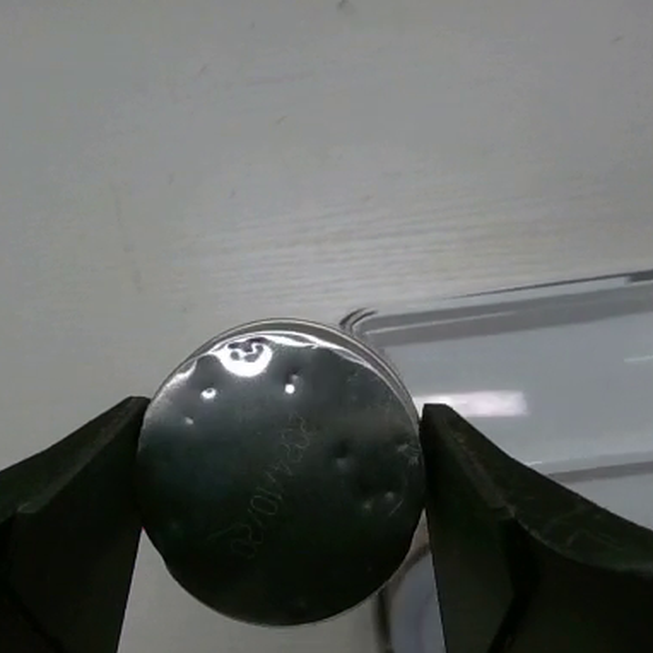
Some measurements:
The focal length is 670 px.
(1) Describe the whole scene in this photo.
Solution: Two black gripper jaws hold a round, shiny object with a dark, reflective top that has faint date-like printing on it. Behind it is a pale surface with a faint wood grain, and a clear plastic-looking tray or container sits to the right.
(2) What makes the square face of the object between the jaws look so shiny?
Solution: The face is round, not square, and it looks shiny because it reflects light.
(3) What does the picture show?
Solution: It shows a black gripper holding a round, shiny metallic-looking object above a pale surface, next to a clear container.
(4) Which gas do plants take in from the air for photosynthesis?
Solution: Carbon dioxide
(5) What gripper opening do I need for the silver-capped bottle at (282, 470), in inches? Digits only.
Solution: 2.1
